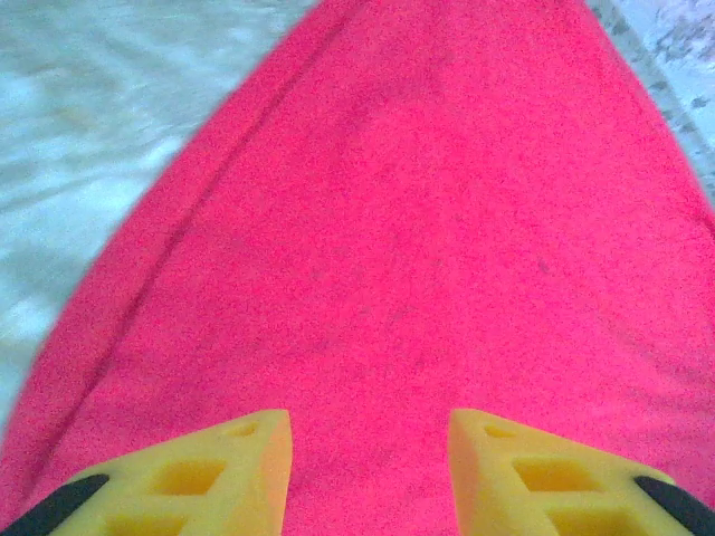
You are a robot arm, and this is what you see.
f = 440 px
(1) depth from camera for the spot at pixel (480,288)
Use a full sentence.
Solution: The camera sees the spot at pixel (480,288) at a depth of 287 mm.
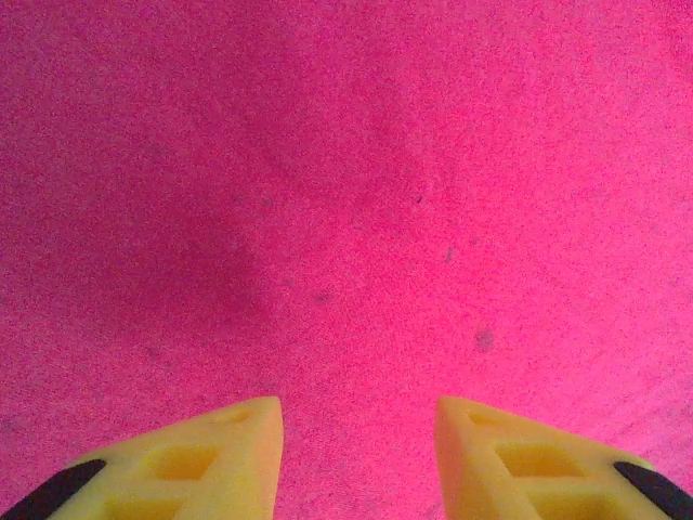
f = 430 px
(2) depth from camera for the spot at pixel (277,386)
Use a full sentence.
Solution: The camera sees the spot at pixel (277,386) at a depth of 130 mm.
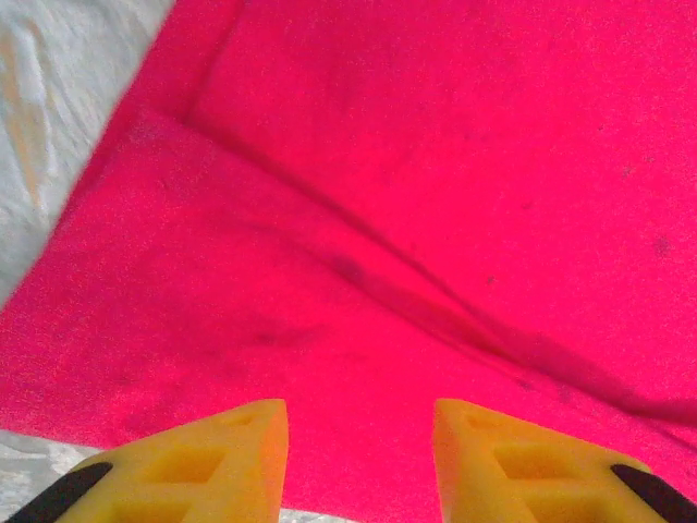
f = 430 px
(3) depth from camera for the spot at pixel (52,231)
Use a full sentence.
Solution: The camera sees the spot at pixel (52,231) at a depth of 136 mm.
